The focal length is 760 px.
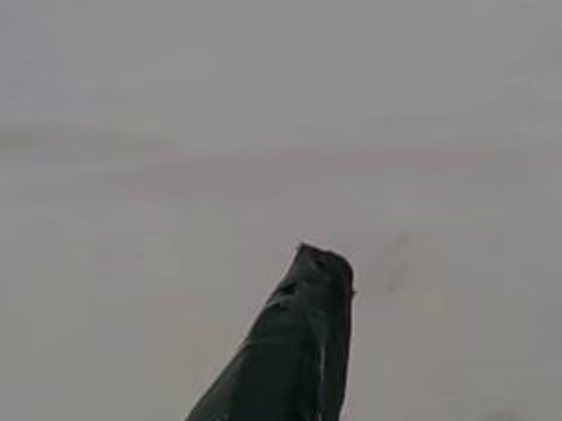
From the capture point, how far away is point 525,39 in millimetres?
255

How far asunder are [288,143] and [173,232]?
0.153ft

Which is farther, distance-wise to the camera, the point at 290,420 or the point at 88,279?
the point at 88,279

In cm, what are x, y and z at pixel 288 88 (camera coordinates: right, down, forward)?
(0.3, -4.3, 26.7)

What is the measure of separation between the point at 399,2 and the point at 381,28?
1.6cm

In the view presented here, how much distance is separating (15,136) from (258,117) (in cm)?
8.9

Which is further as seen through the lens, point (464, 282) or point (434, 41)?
point (434, 41)

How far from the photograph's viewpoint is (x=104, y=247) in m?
0.241

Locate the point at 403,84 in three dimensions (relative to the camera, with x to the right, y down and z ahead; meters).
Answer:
(0.042, -0.043, 0.256)

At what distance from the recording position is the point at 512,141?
22.8cm

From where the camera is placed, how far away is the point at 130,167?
0.856ft

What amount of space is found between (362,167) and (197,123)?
63 millimetres

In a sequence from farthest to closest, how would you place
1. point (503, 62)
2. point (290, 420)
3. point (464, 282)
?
point (503, 62) > point (464, 282) > point (290, 420)

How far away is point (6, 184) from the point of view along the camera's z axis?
27.0cm

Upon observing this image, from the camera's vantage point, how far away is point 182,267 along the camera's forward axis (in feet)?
0.750

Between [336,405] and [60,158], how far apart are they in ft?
0.675

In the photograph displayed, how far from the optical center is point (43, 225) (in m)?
0.253

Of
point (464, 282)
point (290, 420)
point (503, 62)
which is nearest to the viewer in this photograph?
point (290, 420)

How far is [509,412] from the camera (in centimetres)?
17.8

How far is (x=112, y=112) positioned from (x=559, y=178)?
0.157 meters

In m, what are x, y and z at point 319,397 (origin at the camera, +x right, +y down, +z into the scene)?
(0.004, 0.019, 0.077)

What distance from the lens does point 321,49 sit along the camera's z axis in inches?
10.87

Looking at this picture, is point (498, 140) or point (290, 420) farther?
point (498, 140)
